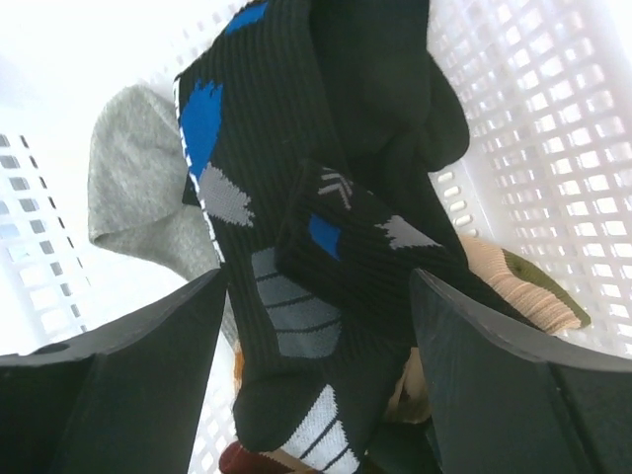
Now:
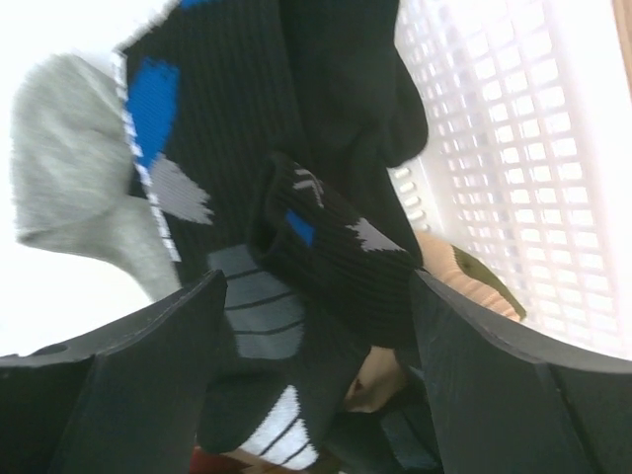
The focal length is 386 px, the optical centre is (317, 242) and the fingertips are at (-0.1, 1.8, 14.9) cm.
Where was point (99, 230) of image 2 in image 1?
[159, 236]
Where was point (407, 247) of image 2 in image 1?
[445, 243]
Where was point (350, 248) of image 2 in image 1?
[378, 246]
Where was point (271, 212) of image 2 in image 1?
[290, 217]
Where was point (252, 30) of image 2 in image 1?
[285, 46]
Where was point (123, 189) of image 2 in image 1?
[179, 198]
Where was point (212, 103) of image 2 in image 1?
[252, 114]
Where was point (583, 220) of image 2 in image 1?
out of view
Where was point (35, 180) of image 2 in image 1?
[106, 190]
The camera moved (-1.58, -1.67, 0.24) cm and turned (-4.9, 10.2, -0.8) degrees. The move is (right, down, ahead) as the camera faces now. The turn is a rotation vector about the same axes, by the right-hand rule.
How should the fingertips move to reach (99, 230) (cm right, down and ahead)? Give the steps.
Same point in image 1: (159, 236)
Lens distortion: small
Corrected for the turn = (159, 236) rotated by (4.9, -10.2, 0.8) degrees = (71, 198)
Disparity in y = 198 − 230 = -32 px
Pixels from centre = 198 − 242 = -44 px
Depth = (focal length × move down − pixels from centre × move ahead) ÷ disparity = (386 × (-1.67) − (-44) × 0.24) ÷ (-32) = (-644.62 − (-10.56)) ÷ (-32) = -634.06 ÷ (-32) = 19.8 cm
Right of the camera = (x − centre x) × depth ÷ focal length = (99 − 317) × 19.8 ÷ 386 = -11.2 cm
Down from the camera = (y − centre y) × depth ÷ focal length = (230 − 242) × 19.8 ÷ 386 = -0.6 cm
Offset = (right, down, depth) − fingertips = (-11.2, -0.6, 19.8) − (-0.1, 1.8, 14.9) = (-11.1, -2.4, 4.9) cm
Between the fingers? no
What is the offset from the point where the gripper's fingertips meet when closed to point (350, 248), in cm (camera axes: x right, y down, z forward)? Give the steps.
Same point in image 1: (378, 246)
Lens distortion: small
Corrected for the turn = (378, 246) rotated by (4.9, -10.2, 0.8) degrees = (309, 213)
Disparity in x = 309 − 350 = -41 px
Pixels from centre = 309 − 317 = -8 px
Depth = (focal length × move right − pixels from centre × move ahead) ÷ disparity = (386 × (-1.58) − (-8) × 0.24) ÷ (-41) = (-609.88 − (-1.92)) ÷ (-41) = -607.96 ÷ (-41) = 14.8 cm
Right of the camera = (x − centre x) × depth ÷ focal length = (350 − 317) × 14.8 ÷ 386 = 1.3 cm
Down from the camera = (y − centre y) × depth ÷ focal length = (248 − 242) × 14.8 ÷ 386 = 0.2 cm
Offset = (right, down, depth) − fingertips = (1.3, 0.2, 14.8) − (-0.1, 1.8, 14.9) = (1.4, -1.6, -0.1) cm
Between the fingers? maybe
